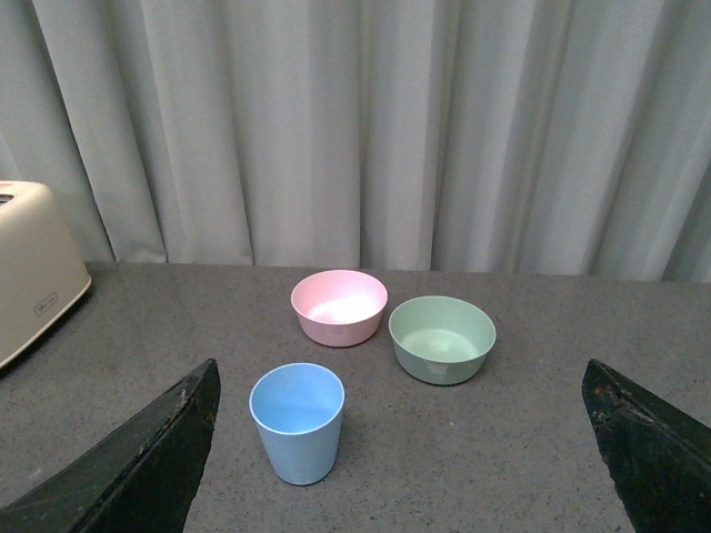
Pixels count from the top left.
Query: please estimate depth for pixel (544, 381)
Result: 47.6 centimeters
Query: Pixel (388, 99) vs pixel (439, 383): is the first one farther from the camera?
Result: yes
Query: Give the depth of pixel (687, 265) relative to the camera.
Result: 68.5 centimeters
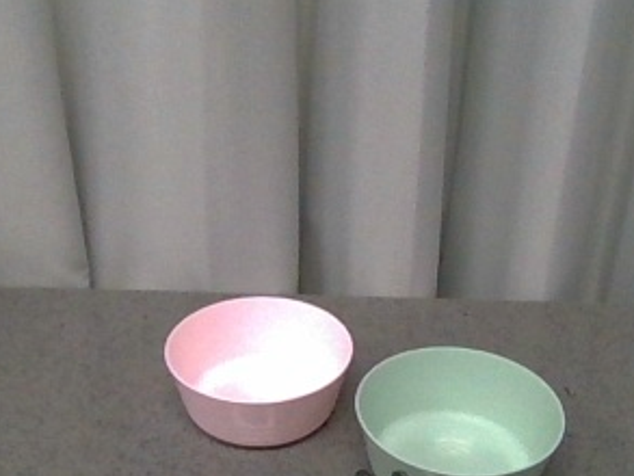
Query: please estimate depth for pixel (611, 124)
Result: 65.6 centimeters
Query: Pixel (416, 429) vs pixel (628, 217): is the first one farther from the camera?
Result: no
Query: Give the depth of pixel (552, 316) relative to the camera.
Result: 67.0 centimeters
